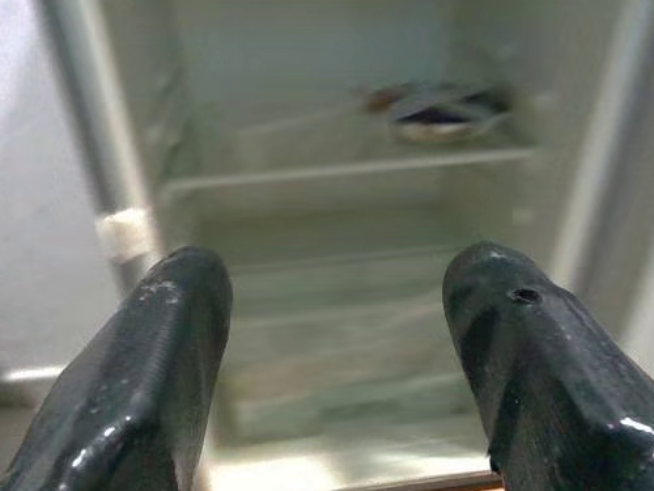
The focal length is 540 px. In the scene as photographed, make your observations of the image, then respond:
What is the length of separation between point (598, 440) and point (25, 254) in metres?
0.989

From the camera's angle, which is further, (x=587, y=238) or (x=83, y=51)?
(x=587, y=238)

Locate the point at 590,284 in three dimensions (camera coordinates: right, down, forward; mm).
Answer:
(246, 37, 505)

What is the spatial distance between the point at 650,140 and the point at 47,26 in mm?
448

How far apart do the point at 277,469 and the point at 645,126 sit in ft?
1.855

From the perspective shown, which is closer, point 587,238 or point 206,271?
point 206,271

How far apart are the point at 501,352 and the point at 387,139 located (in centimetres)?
48.2

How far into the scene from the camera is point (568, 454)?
0.064 metres

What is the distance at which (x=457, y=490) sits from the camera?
2.343 feet

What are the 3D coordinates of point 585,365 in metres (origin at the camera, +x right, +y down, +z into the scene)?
(0.031, 0.014, 0.064)

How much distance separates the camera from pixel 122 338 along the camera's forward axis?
65mm

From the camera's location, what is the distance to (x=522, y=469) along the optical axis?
7.5 centimetres

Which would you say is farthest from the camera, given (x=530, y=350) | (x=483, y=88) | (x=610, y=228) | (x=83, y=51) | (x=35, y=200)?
(x=35, y=200)

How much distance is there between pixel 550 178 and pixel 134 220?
1.283ft

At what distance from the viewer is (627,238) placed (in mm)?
461

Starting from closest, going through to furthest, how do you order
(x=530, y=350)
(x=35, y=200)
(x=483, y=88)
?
(x=530, y=350) → (x=483, y=88) → (x=35, y=200)

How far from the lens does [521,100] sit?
55.8 cm

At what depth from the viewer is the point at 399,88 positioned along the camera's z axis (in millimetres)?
618

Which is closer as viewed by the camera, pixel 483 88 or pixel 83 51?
pixel 83 51

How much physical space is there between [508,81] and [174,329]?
0.582 m

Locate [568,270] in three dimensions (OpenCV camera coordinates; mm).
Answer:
(231, 24, 518)

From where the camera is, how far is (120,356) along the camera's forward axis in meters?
0.062

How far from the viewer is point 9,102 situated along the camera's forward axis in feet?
2.513
